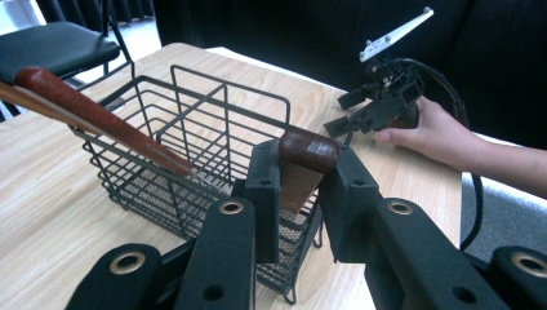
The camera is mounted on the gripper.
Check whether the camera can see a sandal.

No

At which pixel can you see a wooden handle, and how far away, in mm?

(x=303, y=160), 88 millimetres

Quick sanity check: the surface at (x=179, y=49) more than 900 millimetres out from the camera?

No

